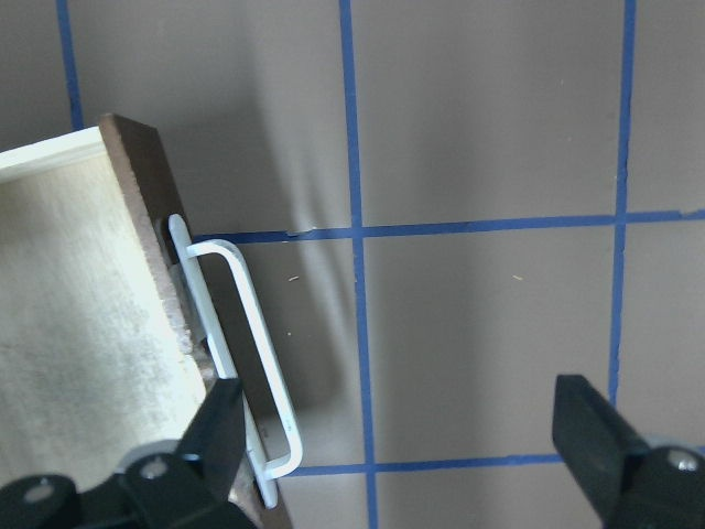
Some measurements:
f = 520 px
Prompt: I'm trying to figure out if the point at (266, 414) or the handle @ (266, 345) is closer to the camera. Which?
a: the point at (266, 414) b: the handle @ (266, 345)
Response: b

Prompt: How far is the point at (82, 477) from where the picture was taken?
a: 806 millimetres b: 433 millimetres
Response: b

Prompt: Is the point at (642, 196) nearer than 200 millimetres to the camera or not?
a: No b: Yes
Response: a

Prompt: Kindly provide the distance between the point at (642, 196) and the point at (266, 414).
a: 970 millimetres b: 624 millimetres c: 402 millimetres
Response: c

